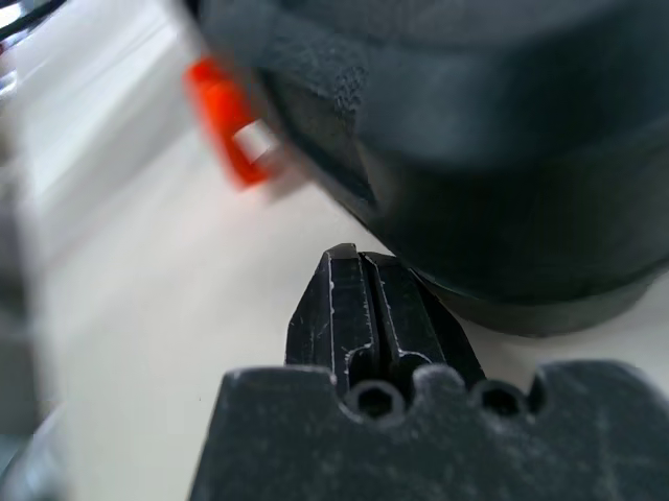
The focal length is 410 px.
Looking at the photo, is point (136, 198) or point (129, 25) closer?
point (136, 198)

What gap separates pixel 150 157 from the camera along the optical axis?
210 mm

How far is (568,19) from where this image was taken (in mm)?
72

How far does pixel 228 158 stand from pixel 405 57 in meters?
0.090

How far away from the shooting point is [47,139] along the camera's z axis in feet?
0.962

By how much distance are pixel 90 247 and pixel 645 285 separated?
20.7 cm

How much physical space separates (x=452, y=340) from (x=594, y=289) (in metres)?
0.025

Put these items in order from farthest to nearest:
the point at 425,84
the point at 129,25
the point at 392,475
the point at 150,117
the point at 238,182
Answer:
the point at 129,25 > the point at 150,117 > the point at 238,182 > the point at 425,84 > the point at 392,475

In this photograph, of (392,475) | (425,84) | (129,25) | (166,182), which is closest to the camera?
(392,475)

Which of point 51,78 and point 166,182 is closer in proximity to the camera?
point 166,182

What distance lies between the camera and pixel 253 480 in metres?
0.043

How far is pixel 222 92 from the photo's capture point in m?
0.128

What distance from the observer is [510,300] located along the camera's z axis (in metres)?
0.072

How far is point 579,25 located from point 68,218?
0.235 meters

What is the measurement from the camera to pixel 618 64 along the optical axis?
6.6cm

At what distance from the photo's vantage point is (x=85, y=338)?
0.526 feet

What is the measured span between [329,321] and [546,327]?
0.044 metres

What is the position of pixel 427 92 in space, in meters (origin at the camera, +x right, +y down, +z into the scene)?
(0.016, -0.025, 0.066)

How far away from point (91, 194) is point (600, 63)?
22.8 cm

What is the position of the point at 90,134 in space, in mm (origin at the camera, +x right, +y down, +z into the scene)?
(-152, -73, 263)

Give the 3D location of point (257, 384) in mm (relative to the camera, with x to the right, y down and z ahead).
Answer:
(-9, 18, 53)

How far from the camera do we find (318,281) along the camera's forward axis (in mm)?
78
